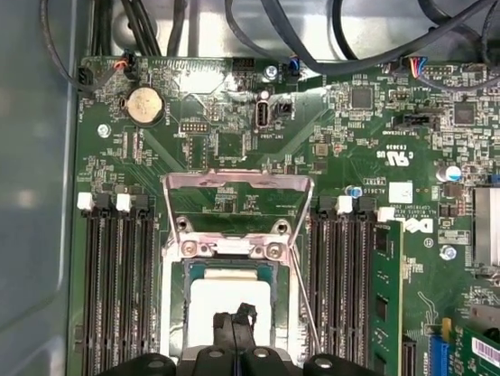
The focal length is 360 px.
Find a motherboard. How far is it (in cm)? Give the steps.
Pixel: (266, 183)
Endpoints: (73, 221), (493, 226)
Apparent size = sqrt((493 - 73)^2 + (226 - 221)^2) = 420 px
Actual size ≈ 22.7 cm
Depth = focal length * actual size / apparent size = 360 * 22.7 / 420 = 19.5 cm
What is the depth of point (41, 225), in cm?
17.3
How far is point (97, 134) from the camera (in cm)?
20.6
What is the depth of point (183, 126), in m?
0.205
